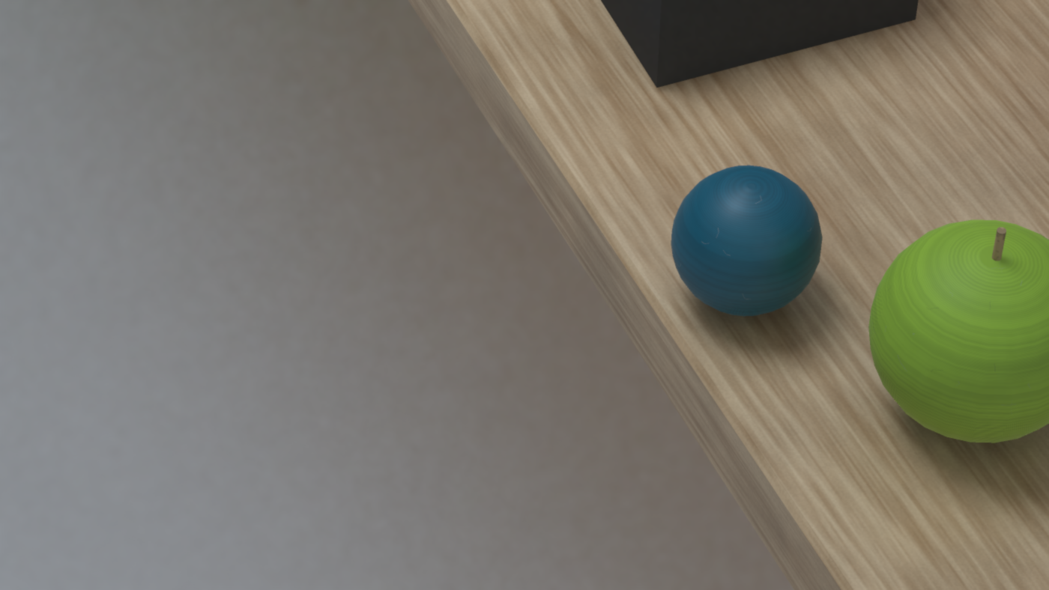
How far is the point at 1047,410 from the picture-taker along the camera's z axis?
70.9cm

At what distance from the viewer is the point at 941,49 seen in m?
0.849

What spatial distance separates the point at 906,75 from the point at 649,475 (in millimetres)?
712

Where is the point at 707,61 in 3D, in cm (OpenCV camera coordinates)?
(5.7, -7.3, 83.5)

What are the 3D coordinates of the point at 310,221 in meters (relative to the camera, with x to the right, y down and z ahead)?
(-0.134, -0.046, 1.671)

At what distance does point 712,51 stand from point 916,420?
0.528 feet

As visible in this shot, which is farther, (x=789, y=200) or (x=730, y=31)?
(x=730, y=31)

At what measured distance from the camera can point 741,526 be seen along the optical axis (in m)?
1.504

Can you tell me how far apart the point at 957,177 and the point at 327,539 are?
2.458 ft

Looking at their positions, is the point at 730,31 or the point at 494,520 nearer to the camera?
the point at 730,31

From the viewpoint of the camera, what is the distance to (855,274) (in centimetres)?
78.0

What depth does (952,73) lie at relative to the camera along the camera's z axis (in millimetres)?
841

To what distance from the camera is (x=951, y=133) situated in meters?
0.822

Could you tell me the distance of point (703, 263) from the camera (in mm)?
743

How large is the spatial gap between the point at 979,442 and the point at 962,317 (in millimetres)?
42

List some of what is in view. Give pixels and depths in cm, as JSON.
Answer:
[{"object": "ball", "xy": [746, 240], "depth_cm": 73.7}]

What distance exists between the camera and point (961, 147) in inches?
32.17

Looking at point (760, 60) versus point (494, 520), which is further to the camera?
point (494, 520)
